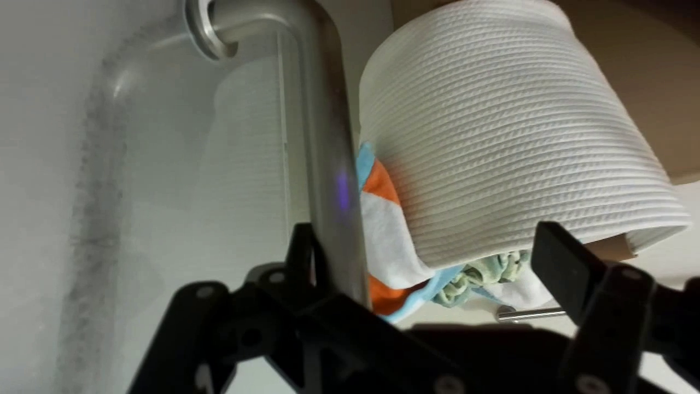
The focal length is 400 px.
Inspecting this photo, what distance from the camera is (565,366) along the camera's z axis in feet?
0.24

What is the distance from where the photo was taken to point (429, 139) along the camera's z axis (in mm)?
459

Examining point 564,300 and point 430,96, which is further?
point 430,96

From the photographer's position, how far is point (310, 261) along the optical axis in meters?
0.13

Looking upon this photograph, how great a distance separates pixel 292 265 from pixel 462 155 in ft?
1.14

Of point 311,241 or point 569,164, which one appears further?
point 569,164

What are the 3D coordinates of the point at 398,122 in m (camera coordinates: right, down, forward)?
(0.057, -0.093, 0.496)

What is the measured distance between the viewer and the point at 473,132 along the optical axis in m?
0.43

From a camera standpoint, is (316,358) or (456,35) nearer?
(316,358)

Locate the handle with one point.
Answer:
(331, 148)

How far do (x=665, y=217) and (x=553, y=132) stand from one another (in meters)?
0.15

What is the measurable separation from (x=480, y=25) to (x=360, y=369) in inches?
19.49

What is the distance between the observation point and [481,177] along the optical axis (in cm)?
42.0

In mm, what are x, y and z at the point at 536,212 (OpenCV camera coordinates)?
(180, 14, 390)

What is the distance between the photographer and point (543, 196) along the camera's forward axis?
0.40 m

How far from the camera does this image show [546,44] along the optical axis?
50.7cm

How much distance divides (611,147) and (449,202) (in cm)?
19.0

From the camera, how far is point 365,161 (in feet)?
1.58
